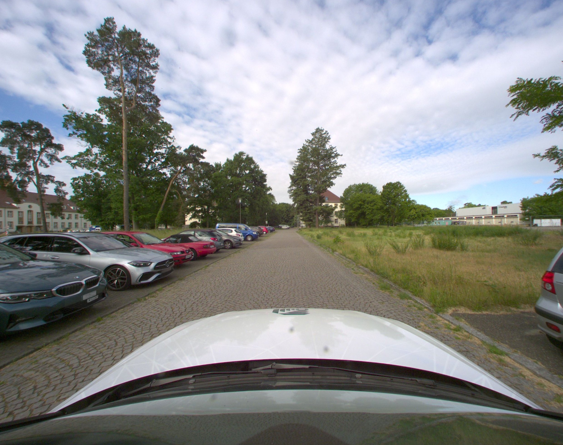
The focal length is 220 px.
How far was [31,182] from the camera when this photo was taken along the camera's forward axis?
43.0 m

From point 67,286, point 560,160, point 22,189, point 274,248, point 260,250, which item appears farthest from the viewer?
point 22,189

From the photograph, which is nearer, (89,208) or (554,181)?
(554,181)

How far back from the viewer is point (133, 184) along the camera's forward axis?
1671 inches

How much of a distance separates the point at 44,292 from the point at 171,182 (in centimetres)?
4862

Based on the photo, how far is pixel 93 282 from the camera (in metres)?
4.17

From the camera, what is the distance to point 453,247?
35.2 ft

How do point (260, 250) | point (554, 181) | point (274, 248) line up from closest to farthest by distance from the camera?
point (554, 181) < point (260, 250) < point (274, 248)

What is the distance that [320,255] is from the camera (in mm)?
11423

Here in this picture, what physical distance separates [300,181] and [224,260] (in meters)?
55.1

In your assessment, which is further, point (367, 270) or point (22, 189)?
point (22, 189)

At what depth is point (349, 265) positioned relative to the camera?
8.47 m

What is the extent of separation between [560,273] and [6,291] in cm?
685

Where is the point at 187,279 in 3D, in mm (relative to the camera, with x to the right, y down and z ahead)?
(-2903, 1753, 6911)

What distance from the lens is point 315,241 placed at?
842 inches

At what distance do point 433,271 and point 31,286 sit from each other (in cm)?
776

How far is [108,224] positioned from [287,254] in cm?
7072

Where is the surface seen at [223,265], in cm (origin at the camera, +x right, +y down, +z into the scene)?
(-235, 175, 902)

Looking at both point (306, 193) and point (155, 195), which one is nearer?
point (155, 195)

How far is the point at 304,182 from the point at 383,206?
21622mm

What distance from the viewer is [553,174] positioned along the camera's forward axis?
22.5 ft

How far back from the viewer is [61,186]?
45.6 m

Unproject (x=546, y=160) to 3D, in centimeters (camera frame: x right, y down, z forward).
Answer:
(858, -199, 688)
